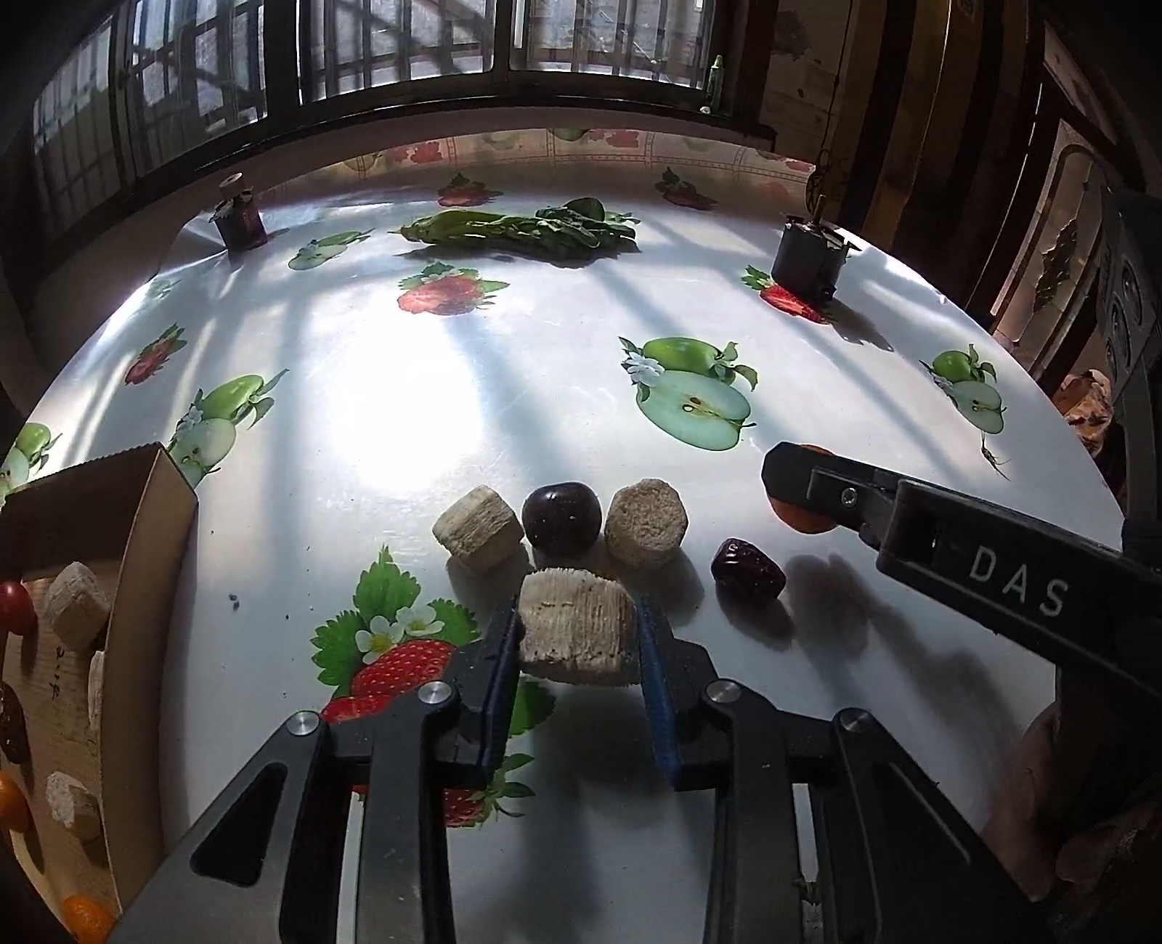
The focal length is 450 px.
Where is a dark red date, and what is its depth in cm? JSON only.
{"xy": [748, 572], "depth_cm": 13.8}
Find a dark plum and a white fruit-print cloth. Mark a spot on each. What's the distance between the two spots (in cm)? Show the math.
Dark plum: pixel (563, 514), depth ≈ 14.4 cm
White fruit-print cloth: pixel (407, 407), depth ≈ 19.7 cm
Difference across the image ≈ 8.9 cm
Depth difference = 19.7 - 14.4 = 5.3 cm
Distance = √(difference across the image² + depth difference²) = √(8.9² + 5.3²) = 10.4 cm
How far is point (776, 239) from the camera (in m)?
0.417
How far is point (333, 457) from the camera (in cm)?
17.6
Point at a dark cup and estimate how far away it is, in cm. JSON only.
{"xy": [806, 258], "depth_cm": 29.4}
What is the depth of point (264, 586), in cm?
13.6
